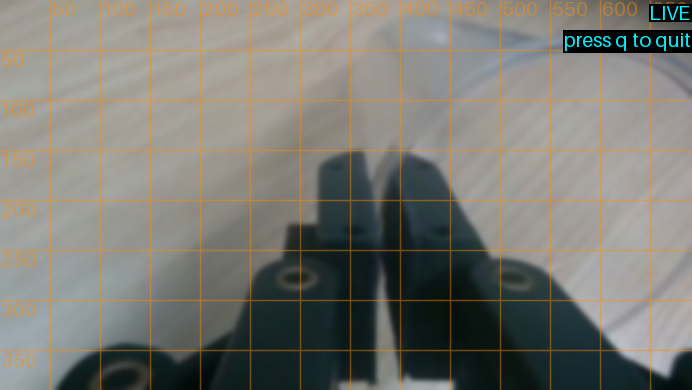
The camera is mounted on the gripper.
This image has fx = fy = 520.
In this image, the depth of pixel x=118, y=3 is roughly 198 millimeters.
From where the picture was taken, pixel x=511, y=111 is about 204 millimeters away.
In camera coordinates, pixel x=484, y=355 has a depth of 71 millimeters.
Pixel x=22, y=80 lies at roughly 174 millimeters from the camera.
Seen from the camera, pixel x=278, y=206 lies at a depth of 171 millimeters.
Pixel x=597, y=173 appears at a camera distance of 195 millimeters.
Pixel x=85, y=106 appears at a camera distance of 174 millimeters.
